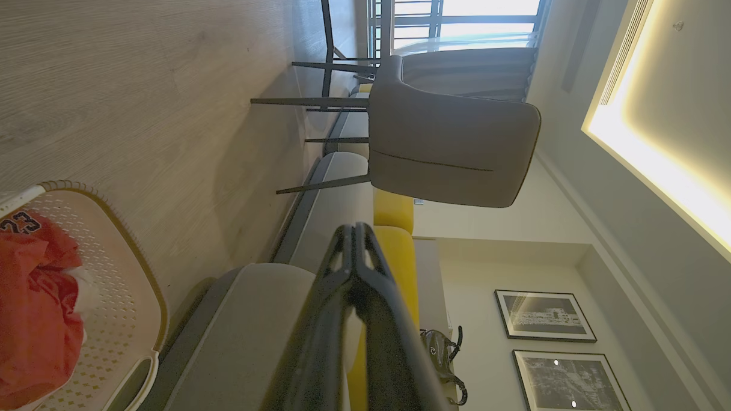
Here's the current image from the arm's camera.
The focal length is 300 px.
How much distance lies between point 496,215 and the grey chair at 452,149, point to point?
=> Roughly 2.361 m
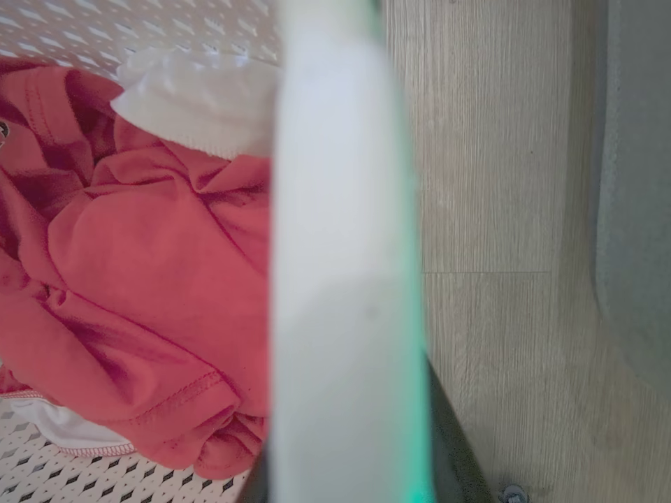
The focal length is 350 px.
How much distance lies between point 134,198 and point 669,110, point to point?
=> Roughly 0.244 m
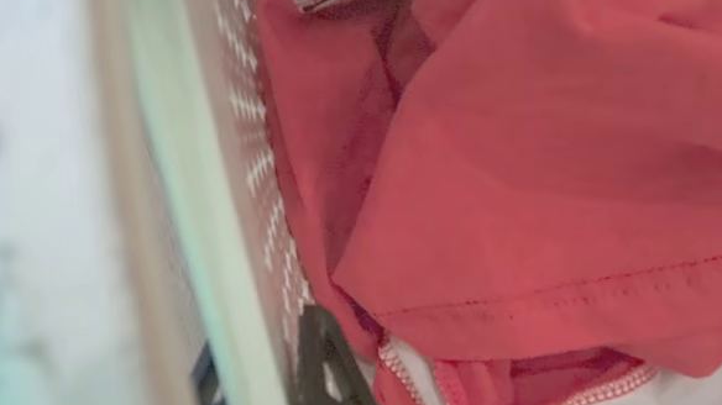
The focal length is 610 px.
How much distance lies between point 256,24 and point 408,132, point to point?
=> Roughly 0.047 m
